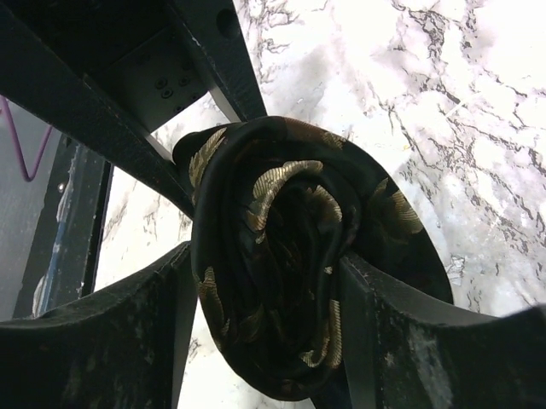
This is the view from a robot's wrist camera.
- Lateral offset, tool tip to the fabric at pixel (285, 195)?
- Approximately 0.4 inches right.
